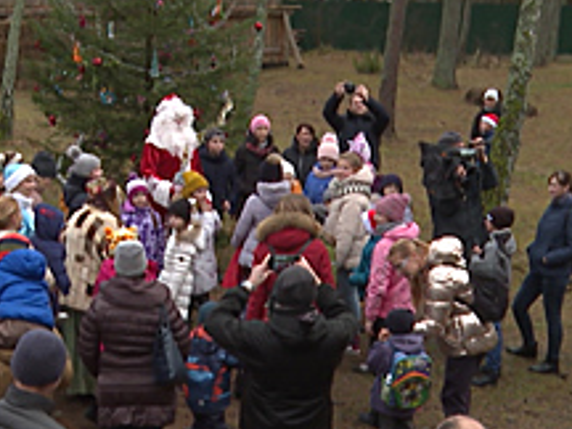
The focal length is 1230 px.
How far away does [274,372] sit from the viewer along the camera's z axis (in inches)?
235

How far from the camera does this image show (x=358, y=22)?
136ft

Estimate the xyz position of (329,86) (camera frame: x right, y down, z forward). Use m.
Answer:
(1.08, -3.26, 31.60)

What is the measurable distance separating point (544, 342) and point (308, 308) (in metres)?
6.35

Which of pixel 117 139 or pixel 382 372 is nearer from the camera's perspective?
pixel 382 372

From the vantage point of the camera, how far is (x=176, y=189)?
1000cm

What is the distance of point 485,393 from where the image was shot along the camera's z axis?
10416 mm

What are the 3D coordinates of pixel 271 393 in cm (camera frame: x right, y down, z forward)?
(-7, 87, 602)

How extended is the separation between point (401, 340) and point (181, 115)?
4788mm

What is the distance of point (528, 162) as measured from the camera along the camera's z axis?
22.2 metres

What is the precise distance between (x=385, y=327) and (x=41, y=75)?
6.72 metres

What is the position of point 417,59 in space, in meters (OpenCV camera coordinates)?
(3.91, -4.68, 37.89)

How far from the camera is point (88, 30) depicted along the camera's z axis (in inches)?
520

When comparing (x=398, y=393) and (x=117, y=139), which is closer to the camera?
(x=398, y=393)

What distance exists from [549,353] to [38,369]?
23.3 ft

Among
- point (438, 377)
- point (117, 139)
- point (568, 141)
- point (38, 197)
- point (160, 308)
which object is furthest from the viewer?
point (568, 141)

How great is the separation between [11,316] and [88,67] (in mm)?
7441

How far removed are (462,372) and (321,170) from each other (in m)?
3.04

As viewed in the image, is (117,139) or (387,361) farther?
(117,139)

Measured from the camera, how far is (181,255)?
848cm

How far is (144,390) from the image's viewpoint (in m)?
6.85

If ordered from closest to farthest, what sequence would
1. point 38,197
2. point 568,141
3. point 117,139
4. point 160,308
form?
point 160,308, point 38,197, point 117,139, point 568,141

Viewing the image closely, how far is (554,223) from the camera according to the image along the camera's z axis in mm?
10489
